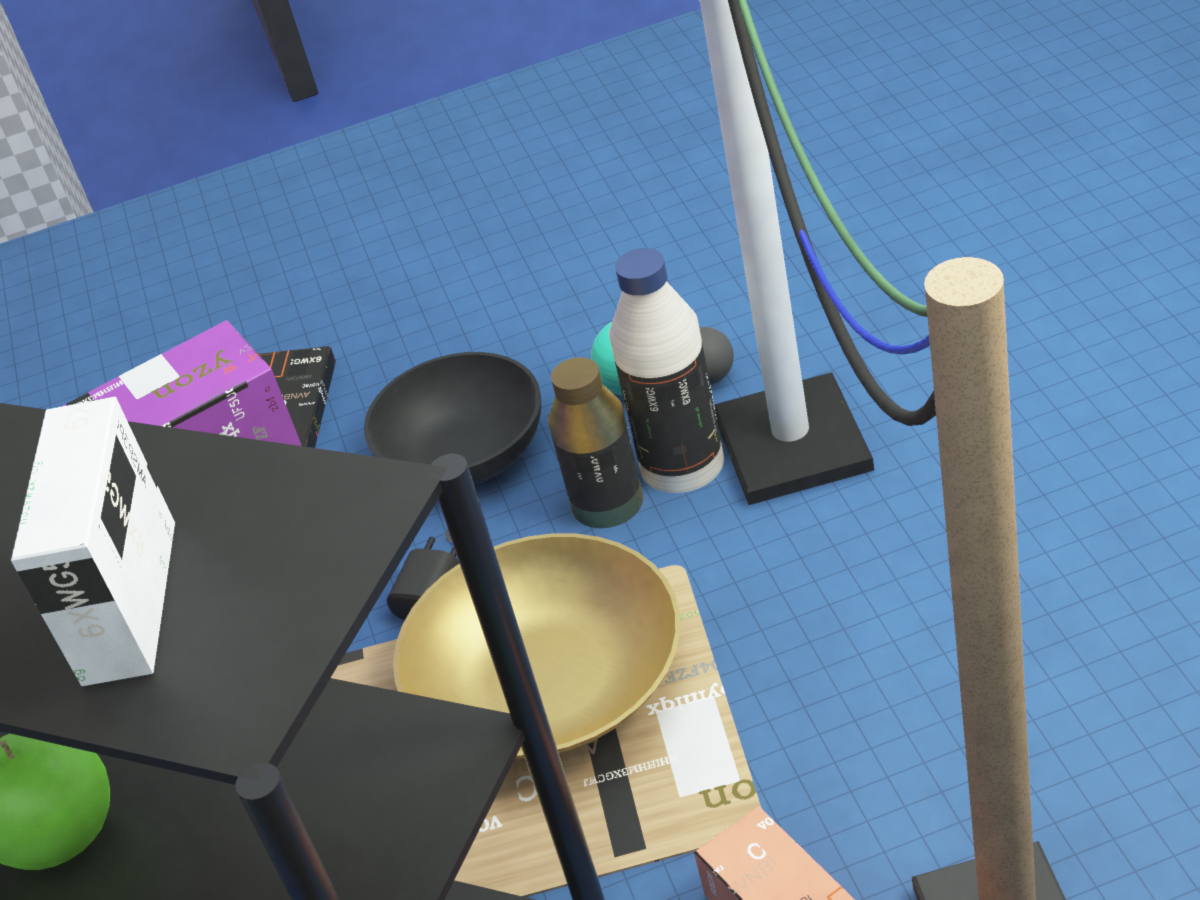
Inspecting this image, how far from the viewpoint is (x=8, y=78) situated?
7.540 ft

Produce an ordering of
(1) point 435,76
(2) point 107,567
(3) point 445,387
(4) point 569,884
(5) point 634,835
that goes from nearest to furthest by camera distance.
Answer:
1. (2) point 107,567
2. (4) point 569,884
3. (5) point 634,835
4. (3) point 445,387
5. (1) point 435,76

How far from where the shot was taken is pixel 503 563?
1173mm

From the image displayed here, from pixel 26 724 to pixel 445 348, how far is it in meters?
0.700

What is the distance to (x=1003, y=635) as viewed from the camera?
0.771 metres

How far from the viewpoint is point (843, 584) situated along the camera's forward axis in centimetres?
115.0

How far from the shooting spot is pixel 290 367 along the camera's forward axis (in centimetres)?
138.5

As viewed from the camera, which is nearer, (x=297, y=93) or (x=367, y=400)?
(x=367, y=400)

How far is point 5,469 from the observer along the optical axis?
2.757 ft

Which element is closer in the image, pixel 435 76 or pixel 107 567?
pixel 107 567

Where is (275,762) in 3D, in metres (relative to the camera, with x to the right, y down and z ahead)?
(-0.118, 0.114, 0.691)

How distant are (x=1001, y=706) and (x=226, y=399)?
486mm

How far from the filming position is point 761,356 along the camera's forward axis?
118.9 cm

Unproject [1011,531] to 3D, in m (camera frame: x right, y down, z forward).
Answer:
(0.159, 0.032, 0.737)

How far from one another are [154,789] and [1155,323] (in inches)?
28.76

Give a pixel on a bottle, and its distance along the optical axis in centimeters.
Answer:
[663, 377], 116.9 centimeters

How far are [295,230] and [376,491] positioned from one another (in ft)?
2.619

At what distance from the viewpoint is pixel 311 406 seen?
134.7 cm
